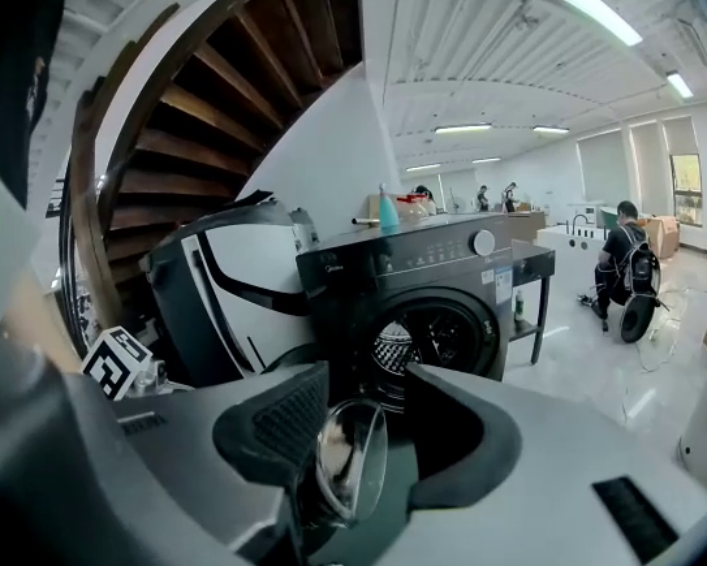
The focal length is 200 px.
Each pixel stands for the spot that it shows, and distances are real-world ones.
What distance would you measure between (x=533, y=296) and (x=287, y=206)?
9.512 ft

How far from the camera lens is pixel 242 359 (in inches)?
28.22

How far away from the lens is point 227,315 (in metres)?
0.670

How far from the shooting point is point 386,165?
5.589 ft

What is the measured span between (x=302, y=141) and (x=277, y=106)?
39.5 cm

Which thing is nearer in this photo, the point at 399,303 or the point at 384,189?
the point at 399,303

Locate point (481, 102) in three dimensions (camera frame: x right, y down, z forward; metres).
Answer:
(2.129, -3.007, 2.135)

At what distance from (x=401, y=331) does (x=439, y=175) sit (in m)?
5.410

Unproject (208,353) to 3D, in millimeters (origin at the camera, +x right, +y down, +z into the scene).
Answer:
(-601, 300, 703)

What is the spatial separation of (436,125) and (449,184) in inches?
81.63

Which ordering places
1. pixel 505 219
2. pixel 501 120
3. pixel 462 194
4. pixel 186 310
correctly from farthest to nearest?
pixel 462 194 → pixel 501 120 → pixel 186 310 → pixel 505 219

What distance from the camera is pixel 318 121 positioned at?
1.502 m

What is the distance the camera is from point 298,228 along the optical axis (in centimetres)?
131.5

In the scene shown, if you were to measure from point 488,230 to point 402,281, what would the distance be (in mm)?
263

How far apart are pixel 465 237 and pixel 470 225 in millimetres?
33

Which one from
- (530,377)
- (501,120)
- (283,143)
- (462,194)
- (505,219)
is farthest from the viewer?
(462,194)

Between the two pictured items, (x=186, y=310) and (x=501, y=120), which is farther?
(x=501, y=120)

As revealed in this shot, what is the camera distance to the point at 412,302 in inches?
19.76

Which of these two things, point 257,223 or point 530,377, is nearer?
point 257,223

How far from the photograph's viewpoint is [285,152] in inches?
62.85

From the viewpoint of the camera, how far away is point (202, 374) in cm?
73.8

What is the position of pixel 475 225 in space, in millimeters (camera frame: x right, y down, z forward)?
(307, -141, 430)

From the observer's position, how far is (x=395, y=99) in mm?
2077
